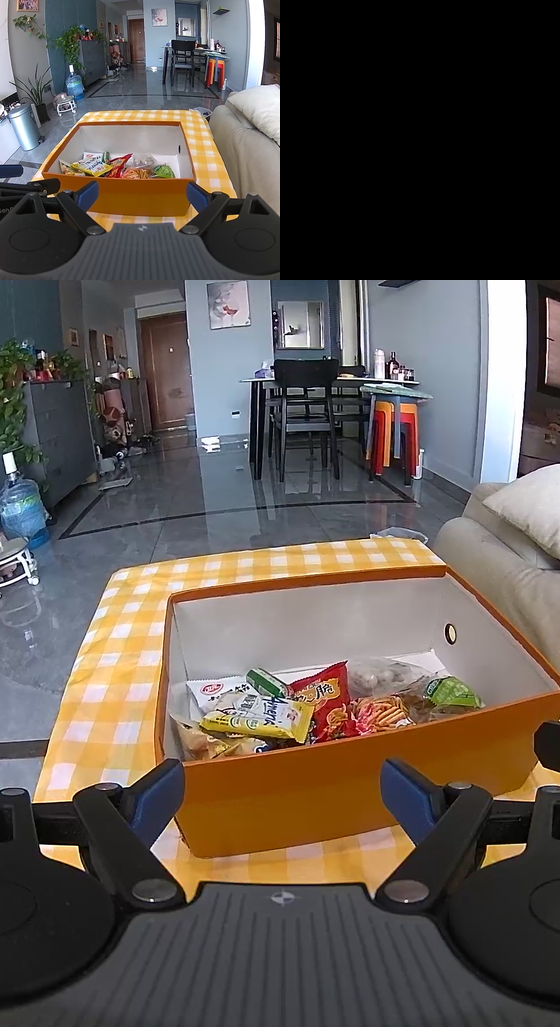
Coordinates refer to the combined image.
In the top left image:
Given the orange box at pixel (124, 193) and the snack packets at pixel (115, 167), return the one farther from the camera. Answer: the snack packets
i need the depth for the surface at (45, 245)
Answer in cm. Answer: around 4.1 centimetres
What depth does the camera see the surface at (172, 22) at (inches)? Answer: around 144.8 inches
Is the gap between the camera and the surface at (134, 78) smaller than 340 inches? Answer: yes
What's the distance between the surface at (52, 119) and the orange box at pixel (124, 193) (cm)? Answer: around 195.2 centimetres
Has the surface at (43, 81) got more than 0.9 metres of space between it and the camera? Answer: yes
